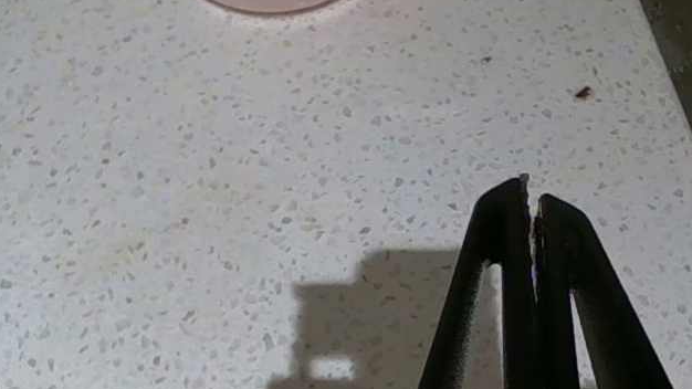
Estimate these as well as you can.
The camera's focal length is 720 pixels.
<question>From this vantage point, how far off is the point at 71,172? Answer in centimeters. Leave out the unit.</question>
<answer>30.8</answer>
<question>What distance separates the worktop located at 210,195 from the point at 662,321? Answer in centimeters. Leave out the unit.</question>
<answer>18.0</answer>
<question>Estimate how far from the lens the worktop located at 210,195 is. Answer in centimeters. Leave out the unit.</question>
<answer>29.5</answer>
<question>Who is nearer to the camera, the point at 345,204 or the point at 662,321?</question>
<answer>point at 662,321</answer>
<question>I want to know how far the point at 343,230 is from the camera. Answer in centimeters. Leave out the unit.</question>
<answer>28.0</answer>
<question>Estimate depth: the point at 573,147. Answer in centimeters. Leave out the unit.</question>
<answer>28.2</answer>
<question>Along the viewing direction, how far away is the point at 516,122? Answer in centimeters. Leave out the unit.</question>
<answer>29.1</answer>
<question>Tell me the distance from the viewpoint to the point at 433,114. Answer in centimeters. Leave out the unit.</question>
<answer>29.7</answer>
